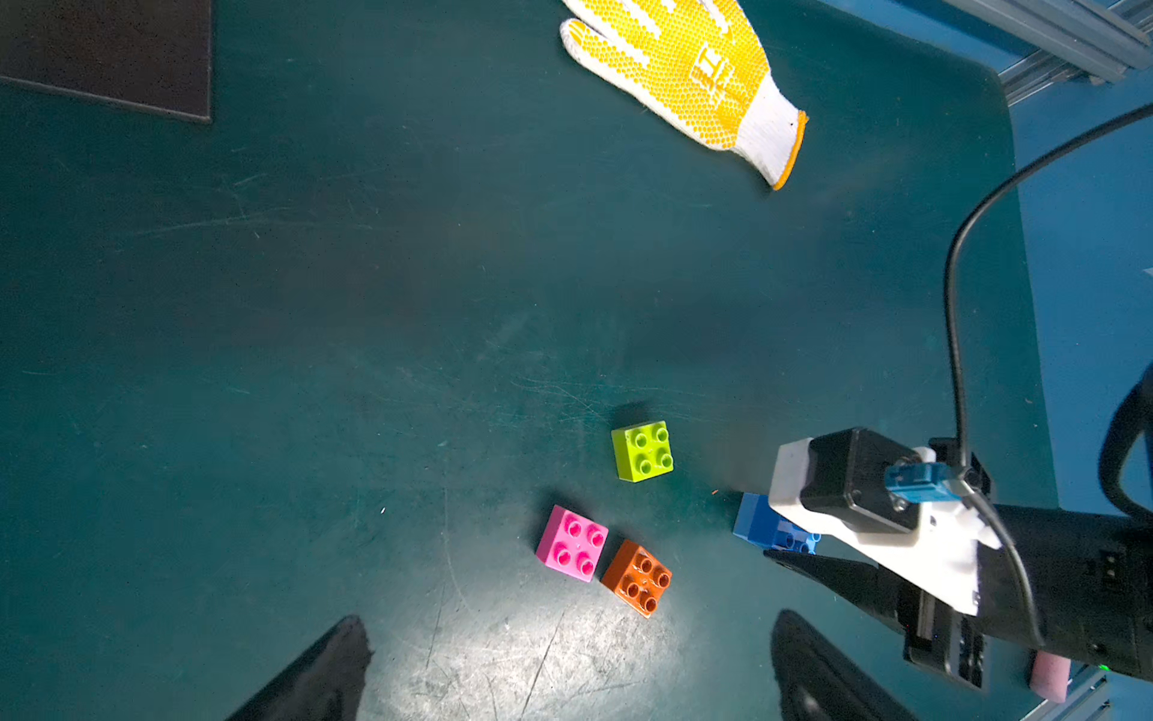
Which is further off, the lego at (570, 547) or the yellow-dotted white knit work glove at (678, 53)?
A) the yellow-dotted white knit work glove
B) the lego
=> A) the yellow-dotted white knit work glove
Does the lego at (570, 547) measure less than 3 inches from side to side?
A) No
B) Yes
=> B) Yes
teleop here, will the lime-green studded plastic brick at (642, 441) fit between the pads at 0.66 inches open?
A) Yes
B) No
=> B) No
